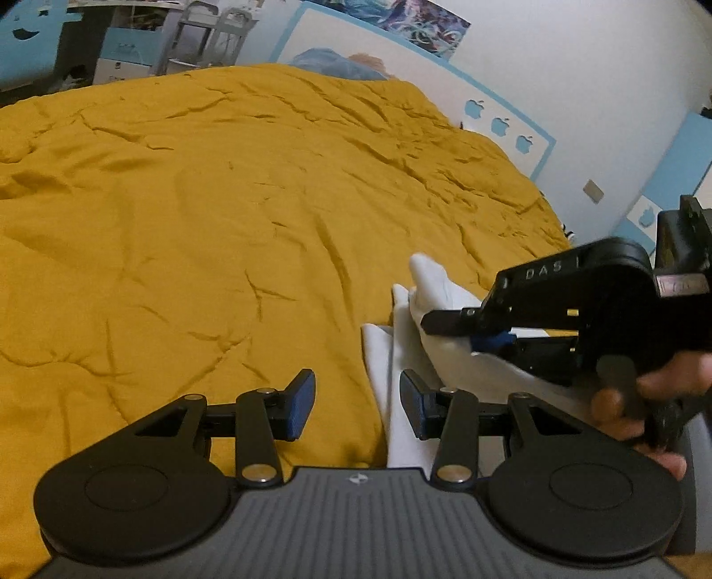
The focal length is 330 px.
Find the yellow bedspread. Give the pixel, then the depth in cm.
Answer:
(223, 201), 32.9 cm

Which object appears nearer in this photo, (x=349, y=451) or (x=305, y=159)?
(x=349, y=451)

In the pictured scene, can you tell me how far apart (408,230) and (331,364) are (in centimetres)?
32.1

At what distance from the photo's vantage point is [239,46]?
1263 mm

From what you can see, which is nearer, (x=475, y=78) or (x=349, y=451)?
(x=349, y=451)

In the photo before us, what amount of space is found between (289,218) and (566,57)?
1.895 m

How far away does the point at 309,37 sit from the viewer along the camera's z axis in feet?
4.249

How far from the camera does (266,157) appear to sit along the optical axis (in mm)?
476

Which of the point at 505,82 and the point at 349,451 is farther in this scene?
the point at 505,82

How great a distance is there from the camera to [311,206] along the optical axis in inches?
16.19

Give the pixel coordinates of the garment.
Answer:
(401,339)

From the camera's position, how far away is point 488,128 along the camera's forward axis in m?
1.474

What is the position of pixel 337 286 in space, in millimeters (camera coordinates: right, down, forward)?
(-18, -11, 311)

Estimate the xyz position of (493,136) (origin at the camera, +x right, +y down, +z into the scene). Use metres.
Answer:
(0.718, -0.845, 1.494)

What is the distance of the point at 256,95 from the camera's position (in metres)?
0.694

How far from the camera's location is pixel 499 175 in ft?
3.805

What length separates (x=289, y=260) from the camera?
308 mm

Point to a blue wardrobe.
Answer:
(685, 156)

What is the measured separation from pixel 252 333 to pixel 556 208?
204.3 cm

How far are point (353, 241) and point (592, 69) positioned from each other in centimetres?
195.2
